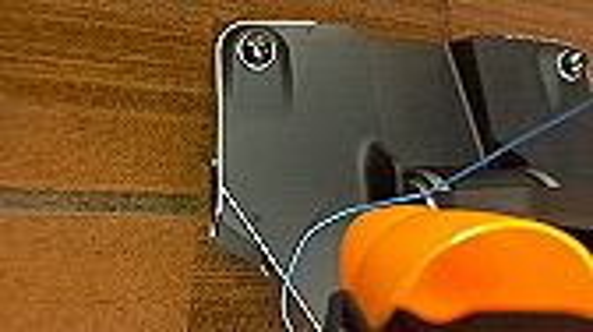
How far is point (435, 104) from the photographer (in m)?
0.536

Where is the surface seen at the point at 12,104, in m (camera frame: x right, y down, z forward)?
(-0.564, -0.123, 0.634)

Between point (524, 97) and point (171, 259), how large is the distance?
0.723 metres

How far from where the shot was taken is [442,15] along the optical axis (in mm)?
864

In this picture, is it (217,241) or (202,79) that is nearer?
(217,241)

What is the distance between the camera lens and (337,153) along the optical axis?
44.9cm

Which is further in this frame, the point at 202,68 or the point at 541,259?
the point at 202,68

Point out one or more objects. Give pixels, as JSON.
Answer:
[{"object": "orange bowl", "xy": [450, 252]}]

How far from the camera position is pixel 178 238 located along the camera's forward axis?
66.8cm

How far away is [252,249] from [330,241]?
0.100 meters

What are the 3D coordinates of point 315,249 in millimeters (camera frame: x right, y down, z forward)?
(25, 106, 408)

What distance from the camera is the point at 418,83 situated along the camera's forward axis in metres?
0.536

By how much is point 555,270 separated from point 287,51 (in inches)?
16.33

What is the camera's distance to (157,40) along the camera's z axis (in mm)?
699

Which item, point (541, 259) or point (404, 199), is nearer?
point (541, 259)

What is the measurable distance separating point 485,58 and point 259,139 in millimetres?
407

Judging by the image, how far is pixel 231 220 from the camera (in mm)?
400

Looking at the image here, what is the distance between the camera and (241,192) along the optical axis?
0.417 meters
